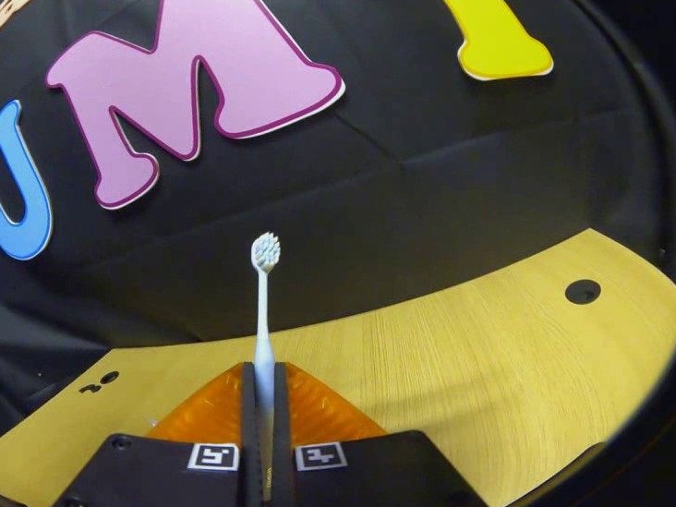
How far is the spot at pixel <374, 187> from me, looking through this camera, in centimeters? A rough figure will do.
34cm
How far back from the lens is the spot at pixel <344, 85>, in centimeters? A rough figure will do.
28cm
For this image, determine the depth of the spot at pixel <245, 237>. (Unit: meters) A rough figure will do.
0.37m
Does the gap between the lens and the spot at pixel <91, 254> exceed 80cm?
no
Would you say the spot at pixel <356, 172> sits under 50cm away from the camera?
yes
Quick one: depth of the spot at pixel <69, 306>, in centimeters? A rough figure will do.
43cm
